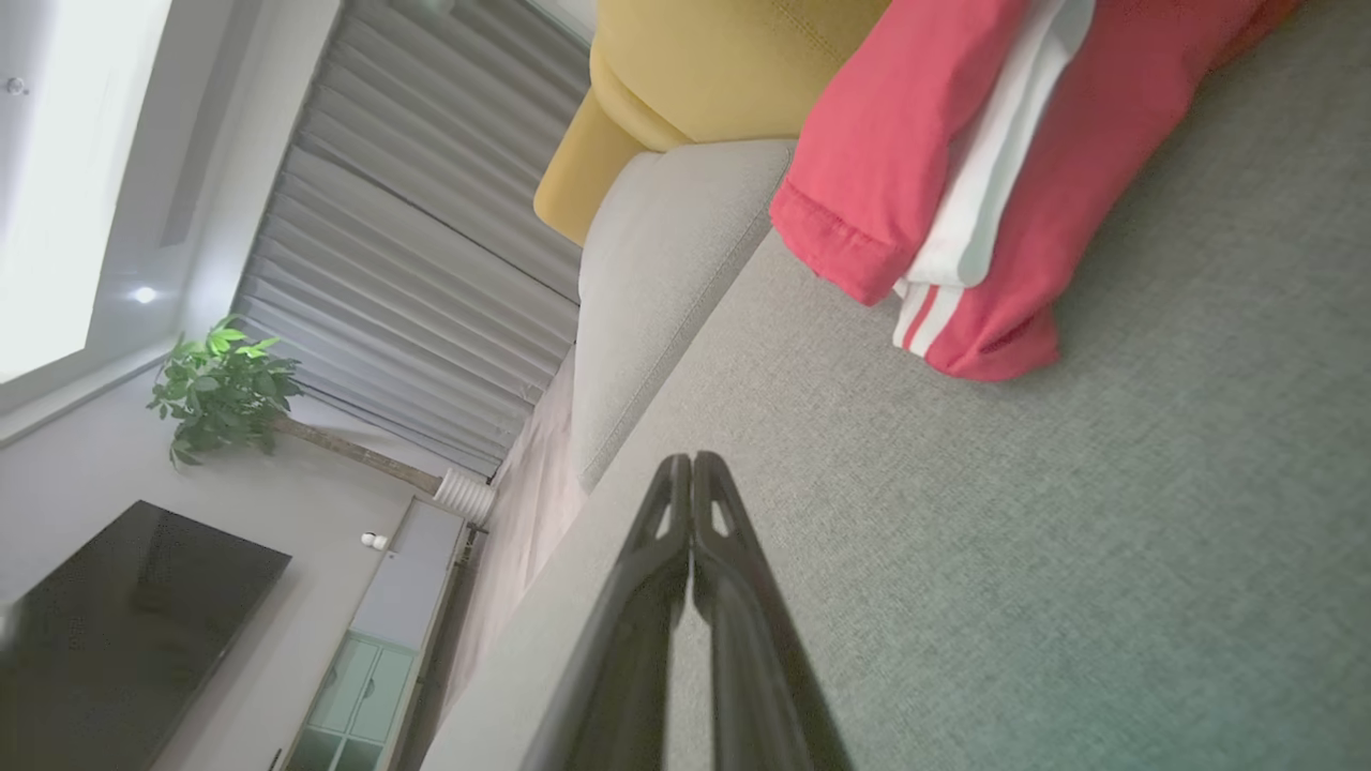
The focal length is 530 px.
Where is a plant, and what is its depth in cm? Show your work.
Pixel: (226, 383)
Edges: (191, 465), (249, 342)
Span in the image = √((249 - 191)² + (465 - 342)²) = 136 px
Real span ≈ 76.5 cm
Distance from the camera = focal length · real span / span in the image = 530 · 76.5 / 136 = 298.1 cm
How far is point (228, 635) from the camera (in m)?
2.191
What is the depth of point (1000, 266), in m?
0.154
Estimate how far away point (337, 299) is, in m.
3.636
